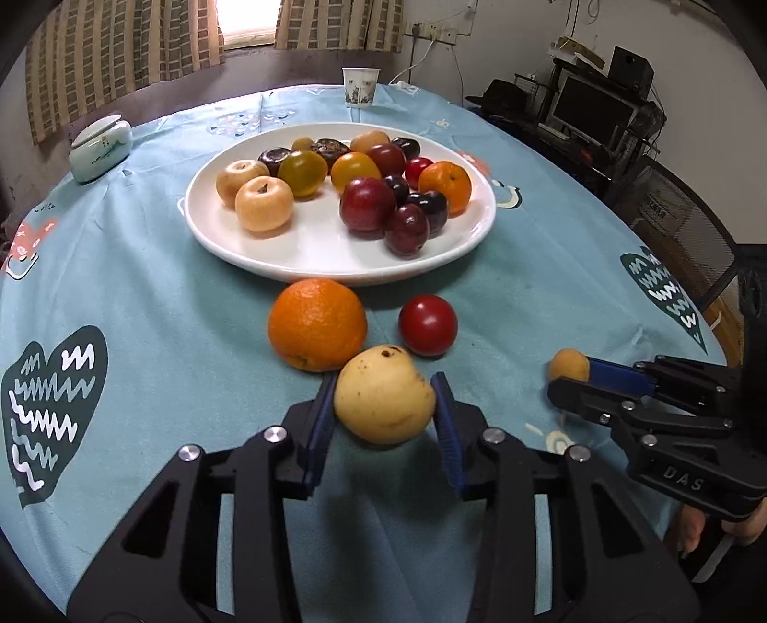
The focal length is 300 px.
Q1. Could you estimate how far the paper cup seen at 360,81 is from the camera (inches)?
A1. 16.7 in.

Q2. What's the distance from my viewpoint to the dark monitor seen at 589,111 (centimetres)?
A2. 91.0 cm.

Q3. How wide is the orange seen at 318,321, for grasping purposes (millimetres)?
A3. 43 mm.

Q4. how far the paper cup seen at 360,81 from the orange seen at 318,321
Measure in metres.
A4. 0.514 m.

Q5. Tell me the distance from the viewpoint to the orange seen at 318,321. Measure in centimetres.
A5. 12.0 cm.

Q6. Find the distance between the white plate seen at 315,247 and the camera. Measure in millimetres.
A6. 193 mm.

